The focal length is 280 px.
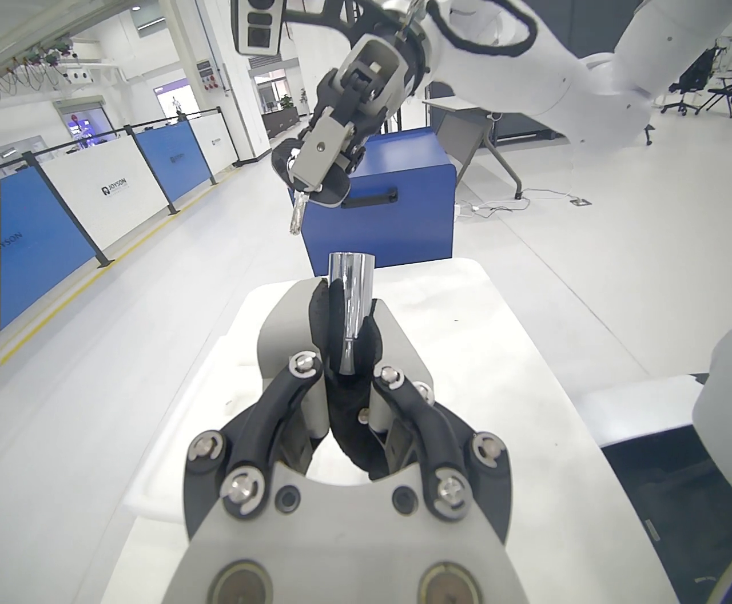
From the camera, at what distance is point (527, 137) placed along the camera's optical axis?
11.500 feet

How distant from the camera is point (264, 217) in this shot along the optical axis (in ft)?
9.923

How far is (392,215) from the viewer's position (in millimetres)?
683

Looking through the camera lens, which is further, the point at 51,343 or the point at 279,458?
the point at 51,343

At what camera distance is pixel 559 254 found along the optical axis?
5.322ft

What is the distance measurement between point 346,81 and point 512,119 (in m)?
4.417

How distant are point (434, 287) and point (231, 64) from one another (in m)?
6.233

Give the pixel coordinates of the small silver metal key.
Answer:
(297,215)

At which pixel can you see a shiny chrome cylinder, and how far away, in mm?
[351, 297], 113 mm

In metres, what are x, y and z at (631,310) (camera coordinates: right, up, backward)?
(1.336, -0.016, -1.218)

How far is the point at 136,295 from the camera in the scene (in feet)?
7.057

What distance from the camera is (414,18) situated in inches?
7.57

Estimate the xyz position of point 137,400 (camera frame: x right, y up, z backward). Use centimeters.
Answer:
(-104.5, -45.8, -129.8)

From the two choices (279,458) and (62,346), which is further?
(62,346)

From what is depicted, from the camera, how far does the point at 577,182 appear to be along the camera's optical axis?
234.2cm

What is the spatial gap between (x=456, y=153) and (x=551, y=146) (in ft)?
6.657

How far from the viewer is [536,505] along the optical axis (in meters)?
0.281

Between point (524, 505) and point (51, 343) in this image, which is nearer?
point (524, 505)

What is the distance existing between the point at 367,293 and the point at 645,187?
3325 millimetres
